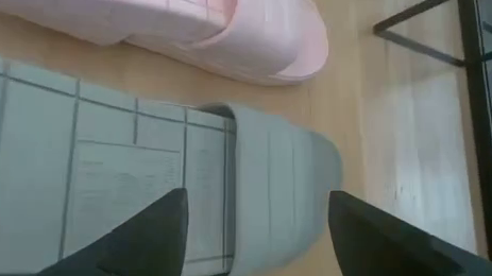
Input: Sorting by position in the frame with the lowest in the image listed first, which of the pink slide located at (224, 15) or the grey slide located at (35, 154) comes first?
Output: The grey slide.
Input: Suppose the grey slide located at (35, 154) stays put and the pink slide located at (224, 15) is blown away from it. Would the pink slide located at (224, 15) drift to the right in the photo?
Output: Yes.
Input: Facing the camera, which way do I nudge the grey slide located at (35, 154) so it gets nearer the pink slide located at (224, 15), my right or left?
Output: Left.
